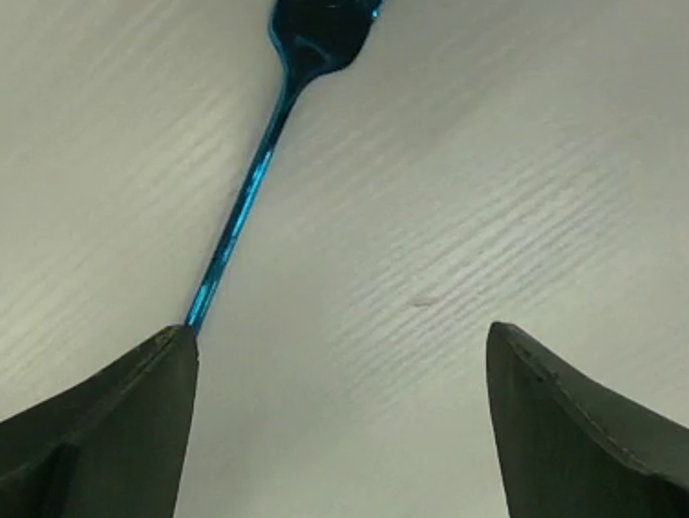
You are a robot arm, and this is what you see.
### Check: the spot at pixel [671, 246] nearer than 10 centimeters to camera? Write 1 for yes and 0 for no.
0

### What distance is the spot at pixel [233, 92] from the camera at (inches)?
7.2

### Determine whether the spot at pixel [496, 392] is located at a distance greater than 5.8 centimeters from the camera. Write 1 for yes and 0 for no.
1

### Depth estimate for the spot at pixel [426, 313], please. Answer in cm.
21.0

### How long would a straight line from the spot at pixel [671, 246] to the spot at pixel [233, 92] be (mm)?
125

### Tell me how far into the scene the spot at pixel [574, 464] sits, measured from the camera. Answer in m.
0.092

